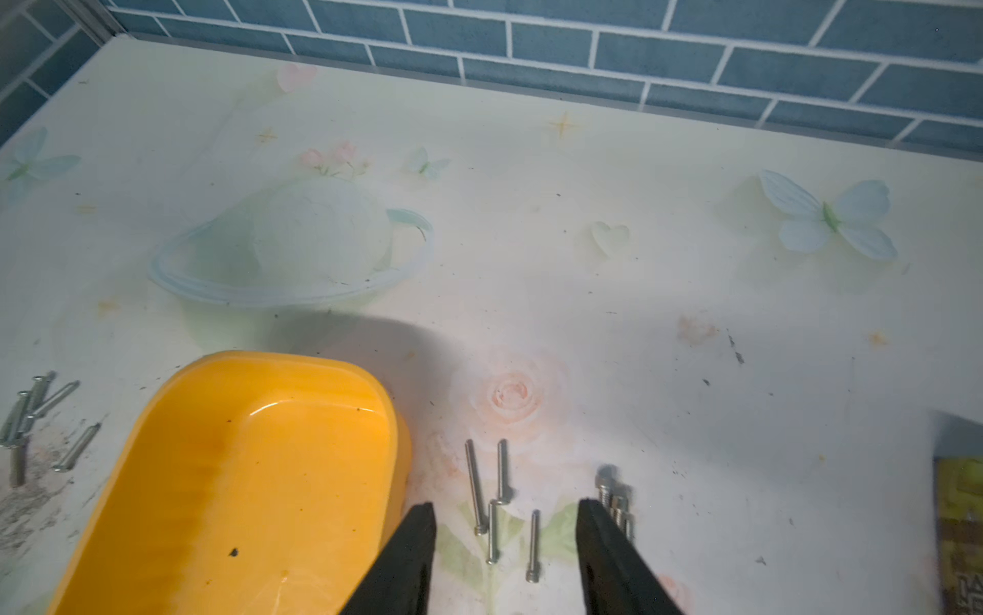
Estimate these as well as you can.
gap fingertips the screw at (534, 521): 0.16 meters.
